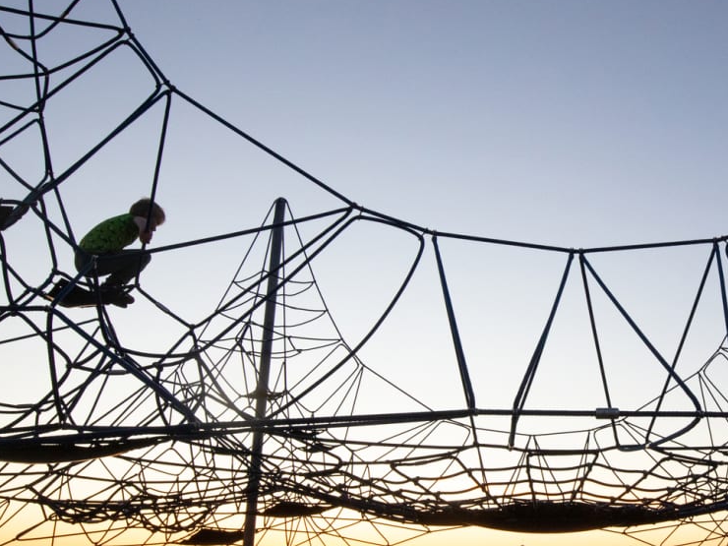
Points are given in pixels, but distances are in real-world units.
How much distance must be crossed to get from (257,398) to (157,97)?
5.36m

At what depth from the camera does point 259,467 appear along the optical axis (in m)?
9.08

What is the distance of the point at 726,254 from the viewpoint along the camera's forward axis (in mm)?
9623

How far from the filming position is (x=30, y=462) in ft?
33.7

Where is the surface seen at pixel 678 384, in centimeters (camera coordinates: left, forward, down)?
(-281, 786, 100)

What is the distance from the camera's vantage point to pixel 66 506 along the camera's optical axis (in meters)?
18.8

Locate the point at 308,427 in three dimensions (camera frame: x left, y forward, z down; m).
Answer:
(0.35, 6.88, 1.13)

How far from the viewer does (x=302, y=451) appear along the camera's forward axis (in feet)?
32.0

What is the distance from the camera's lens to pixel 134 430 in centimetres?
634

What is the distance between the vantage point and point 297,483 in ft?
31.4

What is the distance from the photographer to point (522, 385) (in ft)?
25.1

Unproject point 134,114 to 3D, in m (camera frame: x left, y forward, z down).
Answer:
(1.82, 8.38, -1.30)

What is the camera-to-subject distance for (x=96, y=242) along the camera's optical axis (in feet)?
41.2

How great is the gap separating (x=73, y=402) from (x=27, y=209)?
57.9 inches

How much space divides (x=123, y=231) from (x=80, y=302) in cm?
445
